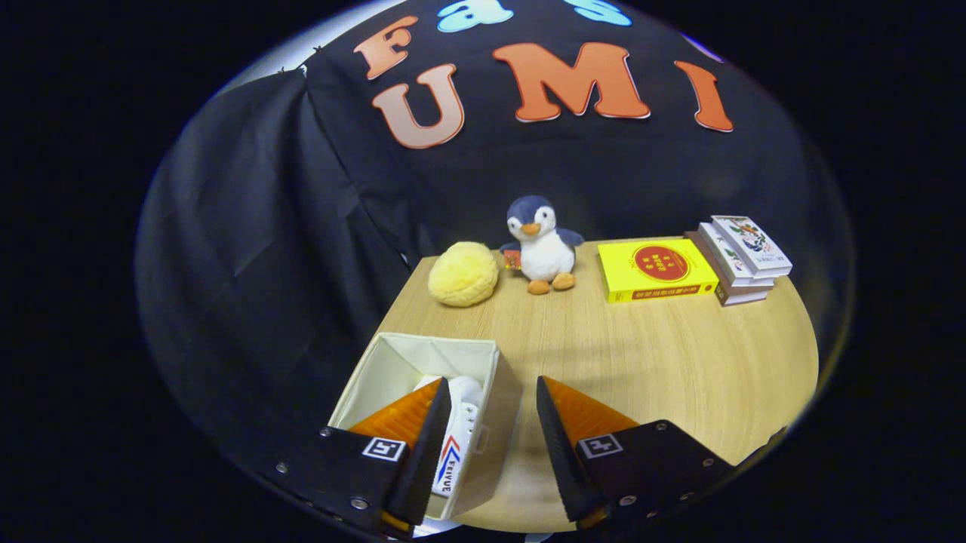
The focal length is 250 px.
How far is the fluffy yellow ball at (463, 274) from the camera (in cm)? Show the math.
Physical size ≈ 14.8 cm
Opposite edges: (432, 267), (497, 282)
Apparent size = √((497 − 432)² + (282 − 267)²) = 67 px
Distance = focal length × physical size ÷ apparent size = 250 × 14.8 ÷ 67 = 55.2 cm
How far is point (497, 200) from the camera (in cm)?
75.0
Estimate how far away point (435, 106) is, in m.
0.543
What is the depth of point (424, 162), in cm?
71.5
